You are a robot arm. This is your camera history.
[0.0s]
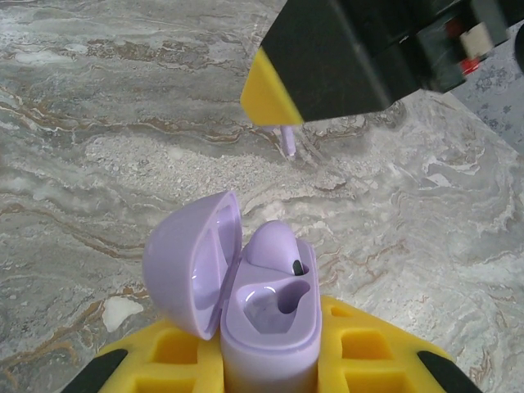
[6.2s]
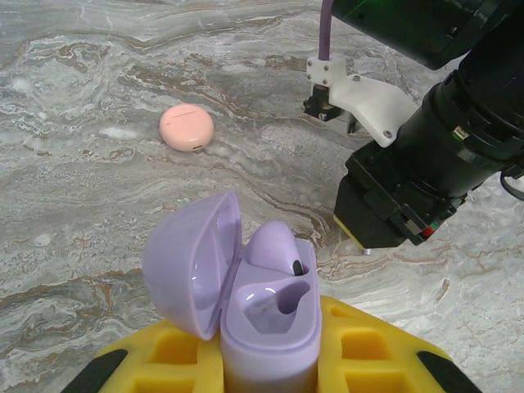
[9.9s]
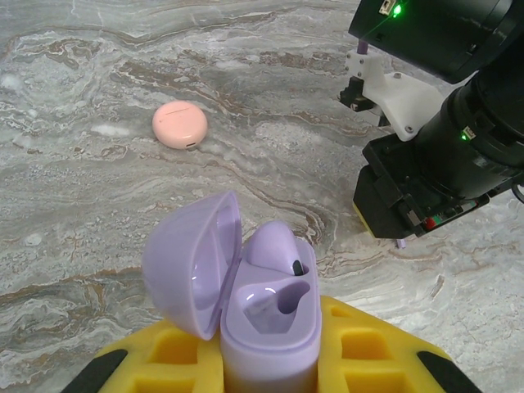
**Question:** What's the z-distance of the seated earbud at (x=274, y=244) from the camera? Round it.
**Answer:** Approx. 3 inches.

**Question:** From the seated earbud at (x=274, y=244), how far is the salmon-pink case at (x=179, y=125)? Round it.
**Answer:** Approx. 9 inches.

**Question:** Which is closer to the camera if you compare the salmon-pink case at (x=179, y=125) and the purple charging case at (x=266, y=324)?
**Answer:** The purple charging case.

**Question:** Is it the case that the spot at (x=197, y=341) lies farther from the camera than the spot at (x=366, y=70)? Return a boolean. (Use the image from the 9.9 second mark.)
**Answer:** False

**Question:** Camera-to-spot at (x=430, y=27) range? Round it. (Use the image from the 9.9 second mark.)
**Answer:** Approx. 5 inches.

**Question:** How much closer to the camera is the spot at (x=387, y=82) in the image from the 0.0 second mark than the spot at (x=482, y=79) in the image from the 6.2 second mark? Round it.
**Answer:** 1 inch.

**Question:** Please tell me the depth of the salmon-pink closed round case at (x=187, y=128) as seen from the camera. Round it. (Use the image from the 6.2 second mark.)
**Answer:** Approx. 11 inches.

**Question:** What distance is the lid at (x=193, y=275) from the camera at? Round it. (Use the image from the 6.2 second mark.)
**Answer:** Approx. 2 inches.

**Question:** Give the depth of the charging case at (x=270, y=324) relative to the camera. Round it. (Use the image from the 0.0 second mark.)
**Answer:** Approx. 3 inches.

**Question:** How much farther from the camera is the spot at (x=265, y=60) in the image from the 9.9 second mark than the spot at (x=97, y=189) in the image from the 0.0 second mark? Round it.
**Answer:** 7 inches.

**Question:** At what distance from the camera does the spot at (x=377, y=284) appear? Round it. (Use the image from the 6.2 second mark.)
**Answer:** Approx. 11 inches.

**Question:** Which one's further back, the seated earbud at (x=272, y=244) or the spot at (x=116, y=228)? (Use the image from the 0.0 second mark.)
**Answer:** The spot at (x=116, y=228).

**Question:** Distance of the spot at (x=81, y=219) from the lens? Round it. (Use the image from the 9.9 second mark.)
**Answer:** Approx. 10 inches.

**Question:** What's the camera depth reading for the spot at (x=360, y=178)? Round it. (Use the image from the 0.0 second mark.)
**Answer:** Approx. 13 inches.

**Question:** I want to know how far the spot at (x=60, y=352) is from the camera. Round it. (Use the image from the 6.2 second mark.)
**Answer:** Approx. 8 inches.

